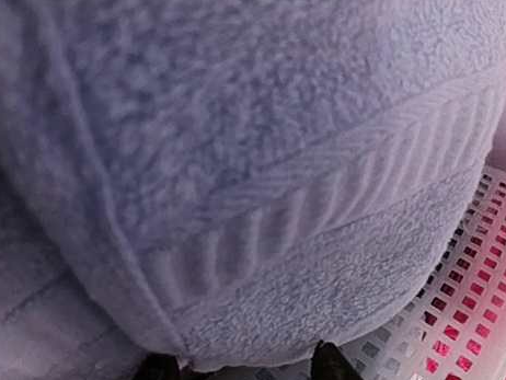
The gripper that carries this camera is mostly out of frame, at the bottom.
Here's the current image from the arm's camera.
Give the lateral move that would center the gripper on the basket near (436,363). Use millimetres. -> Right by 88 millimetres
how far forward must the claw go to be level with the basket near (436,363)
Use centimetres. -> 2.7 centimetres
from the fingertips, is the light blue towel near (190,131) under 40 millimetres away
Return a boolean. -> False
